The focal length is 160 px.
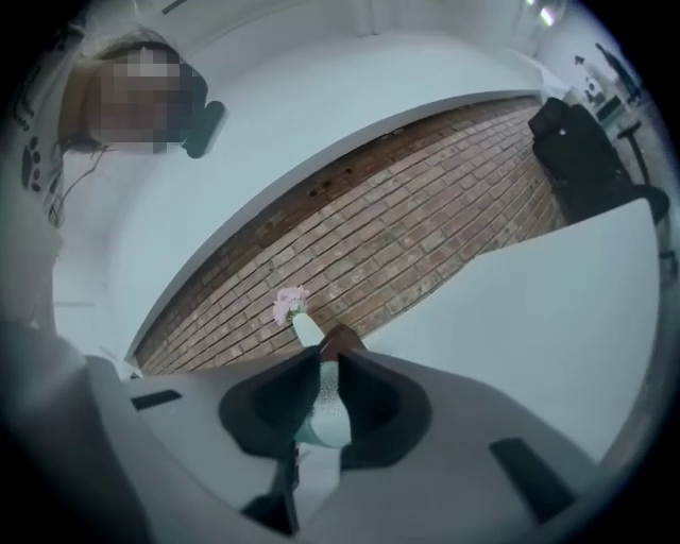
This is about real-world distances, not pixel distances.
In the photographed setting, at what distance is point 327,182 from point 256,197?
0.31 m

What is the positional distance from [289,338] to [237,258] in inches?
17.56

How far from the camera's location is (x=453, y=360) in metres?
0.20

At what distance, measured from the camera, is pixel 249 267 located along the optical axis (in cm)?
68.7

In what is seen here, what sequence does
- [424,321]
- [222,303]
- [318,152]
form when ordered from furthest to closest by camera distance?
[222,303] > [318,152] > [424,321]

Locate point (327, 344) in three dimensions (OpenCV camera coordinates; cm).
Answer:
(-1.2, 14.3, 29.7)

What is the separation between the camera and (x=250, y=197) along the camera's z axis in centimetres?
55.6

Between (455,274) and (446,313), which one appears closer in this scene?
(446,313)

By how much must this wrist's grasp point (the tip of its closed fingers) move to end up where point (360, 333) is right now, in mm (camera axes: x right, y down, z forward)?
(108, 181, 474)

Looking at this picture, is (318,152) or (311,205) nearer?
(318,152)

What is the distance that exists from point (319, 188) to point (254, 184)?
275 mm

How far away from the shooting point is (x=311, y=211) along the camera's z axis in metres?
0.66

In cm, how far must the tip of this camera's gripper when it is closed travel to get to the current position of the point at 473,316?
32.8

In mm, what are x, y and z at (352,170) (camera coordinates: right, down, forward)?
(81, -453, 648)

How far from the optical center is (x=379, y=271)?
0.59 meters

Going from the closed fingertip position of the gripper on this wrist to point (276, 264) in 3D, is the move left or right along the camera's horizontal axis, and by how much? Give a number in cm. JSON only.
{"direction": "left", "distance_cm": 23.8}

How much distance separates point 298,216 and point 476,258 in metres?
0.76

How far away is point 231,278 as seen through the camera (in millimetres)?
699

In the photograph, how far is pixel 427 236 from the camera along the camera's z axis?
0.57m

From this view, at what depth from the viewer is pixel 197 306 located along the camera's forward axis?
2.387 feet

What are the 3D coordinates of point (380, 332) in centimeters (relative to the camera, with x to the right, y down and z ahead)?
(16.5, 21.4, 53.5)

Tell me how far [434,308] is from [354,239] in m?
0.37

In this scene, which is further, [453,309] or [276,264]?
[276,264]

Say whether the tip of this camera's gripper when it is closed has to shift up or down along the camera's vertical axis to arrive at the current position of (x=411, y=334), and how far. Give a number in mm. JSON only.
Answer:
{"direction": "down", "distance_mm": 110}

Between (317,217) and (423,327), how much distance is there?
1.829 ft

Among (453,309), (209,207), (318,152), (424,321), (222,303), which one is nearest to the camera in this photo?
(453,309)

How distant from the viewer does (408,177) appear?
0.60 m
